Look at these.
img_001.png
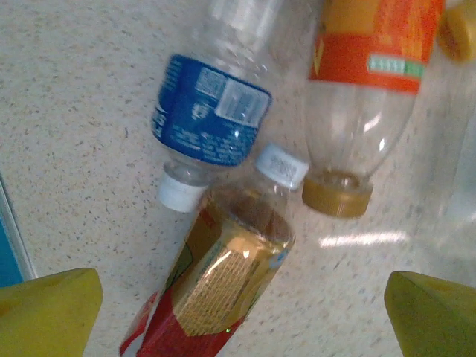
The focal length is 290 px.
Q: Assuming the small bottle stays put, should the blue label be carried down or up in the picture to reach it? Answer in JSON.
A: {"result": "down"}
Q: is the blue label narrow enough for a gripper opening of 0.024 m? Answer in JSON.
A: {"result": false}
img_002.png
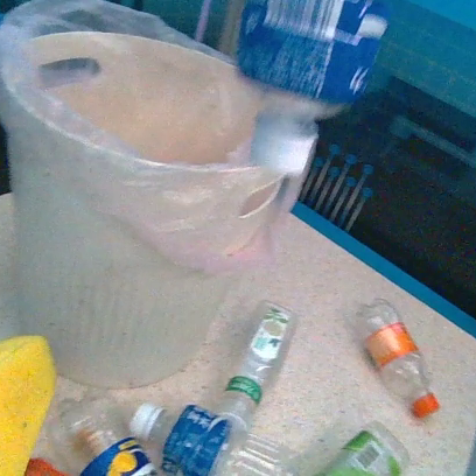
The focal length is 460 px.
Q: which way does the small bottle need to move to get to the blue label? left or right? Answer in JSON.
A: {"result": "left"}
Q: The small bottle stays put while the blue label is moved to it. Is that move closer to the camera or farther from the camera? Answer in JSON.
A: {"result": "farther"}
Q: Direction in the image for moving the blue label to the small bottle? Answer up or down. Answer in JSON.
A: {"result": "down"}
